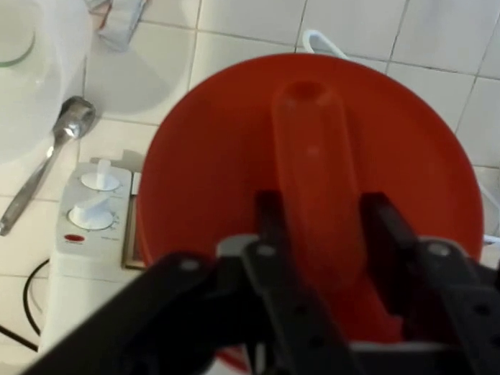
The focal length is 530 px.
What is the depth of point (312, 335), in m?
0.091
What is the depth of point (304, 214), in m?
0.159
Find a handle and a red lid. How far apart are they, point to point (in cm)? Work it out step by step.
Handle: at (30, 187), depth ≈ 61.1 cm
Red lid: at (302, 126), depth ≈ 17.2 cm
Gap across the image ≈ 25.6 cm
Depth gap = 61.1 - 17.2 = 43.9 cm
Straight-line distance = sqrt(gap across the image^2 + depth gap^2) = sqrt(25.6^2 + 43.9^2) = 50.8 cm
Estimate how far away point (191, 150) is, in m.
0.177
